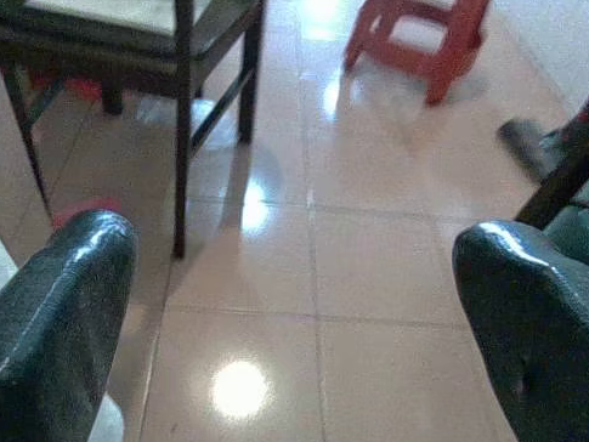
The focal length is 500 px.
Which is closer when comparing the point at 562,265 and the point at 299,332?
the point at 562,265

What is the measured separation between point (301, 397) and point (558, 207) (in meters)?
0.572

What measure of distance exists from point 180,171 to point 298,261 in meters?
0.317

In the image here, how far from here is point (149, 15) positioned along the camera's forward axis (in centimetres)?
70.5

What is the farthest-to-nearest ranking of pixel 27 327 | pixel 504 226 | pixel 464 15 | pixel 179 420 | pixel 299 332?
pixel 464 15, pixel 299 332, pixel 179 420, pixel 504 226, pixel 27 327

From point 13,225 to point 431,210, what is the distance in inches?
37.16

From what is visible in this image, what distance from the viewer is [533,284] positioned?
76 millimetres

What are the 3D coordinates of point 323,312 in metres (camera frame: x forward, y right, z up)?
(0.949, 0.054, -0.176)

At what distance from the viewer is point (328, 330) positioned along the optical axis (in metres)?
0.926

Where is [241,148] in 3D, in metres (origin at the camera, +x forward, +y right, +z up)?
(1.223, -0.136, 0.181)

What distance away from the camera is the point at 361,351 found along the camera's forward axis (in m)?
0.909

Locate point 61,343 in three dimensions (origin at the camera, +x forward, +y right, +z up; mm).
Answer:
(63, -31, -16)

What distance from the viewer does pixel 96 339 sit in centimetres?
7.5

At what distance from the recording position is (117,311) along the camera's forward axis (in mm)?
85

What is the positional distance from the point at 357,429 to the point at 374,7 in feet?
3.754

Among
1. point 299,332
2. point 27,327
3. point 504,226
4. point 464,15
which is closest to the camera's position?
point 27,327

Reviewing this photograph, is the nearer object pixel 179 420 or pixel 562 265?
pixel 562 265

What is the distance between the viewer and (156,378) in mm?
825

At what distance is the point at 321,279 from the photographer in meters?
0.998

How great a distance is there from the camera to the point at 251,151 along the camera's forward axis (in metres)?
1.222

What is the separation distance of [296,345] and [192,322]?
19.6 cm

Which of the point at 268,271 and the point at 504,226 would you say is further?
the point at 268,271

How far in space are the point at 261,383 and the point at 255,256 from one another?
0.264m
